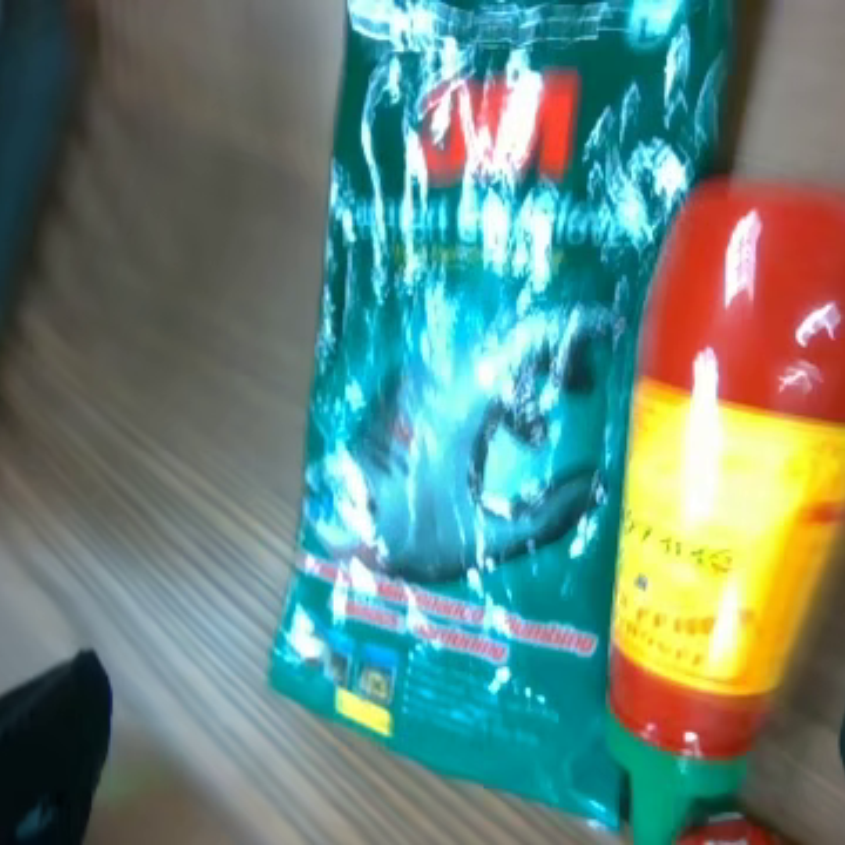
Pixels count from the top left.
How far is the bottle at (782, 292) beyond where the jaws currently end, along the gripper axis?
9.4cm
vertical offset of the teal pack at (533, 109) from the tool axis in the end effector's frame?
6.1cm up
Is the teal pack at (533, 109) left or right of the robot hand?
Right
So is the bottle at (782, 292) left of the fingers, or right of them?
Right
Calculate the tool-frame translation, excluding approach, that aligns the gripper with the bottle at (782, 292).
6.8cm right, 2.7cm up
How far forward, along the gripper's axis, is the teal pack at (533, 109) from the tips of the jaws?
19.2cm
